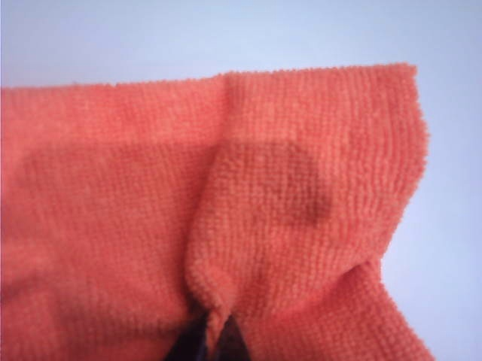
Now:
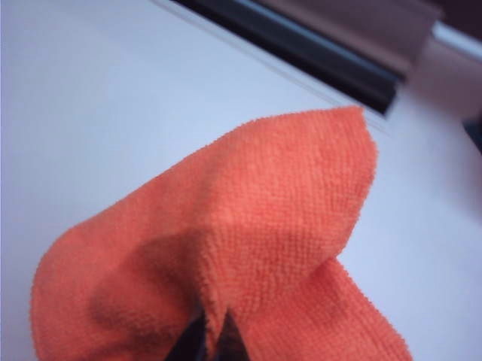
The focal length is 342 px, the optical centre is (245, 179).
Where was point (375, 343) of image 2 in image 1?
moved
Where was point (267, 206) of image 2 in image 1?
moved
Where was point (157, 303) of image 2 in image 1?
moved
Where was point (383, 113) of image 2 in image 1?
out of view
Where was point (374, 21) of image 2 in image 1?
out of view
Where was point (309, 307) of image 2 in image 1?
moved
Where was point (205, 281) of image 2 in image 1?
moved
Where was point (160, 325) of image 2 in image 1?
moved
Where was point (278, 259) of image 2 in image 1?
moved
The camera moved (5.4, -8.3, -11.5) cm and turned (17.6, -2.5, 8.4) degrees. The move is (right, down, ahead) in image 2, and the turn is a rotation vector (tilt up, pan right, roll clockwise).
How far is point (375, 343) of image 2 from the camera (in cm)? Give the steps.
In image 1: it moved, so can't triangulate
Depth by eye: about 8.9 cm
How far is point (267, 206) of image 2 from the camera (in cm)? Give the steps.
In image 1: it moved, so can't triangulate
Depth by eye: about 11.2 cm
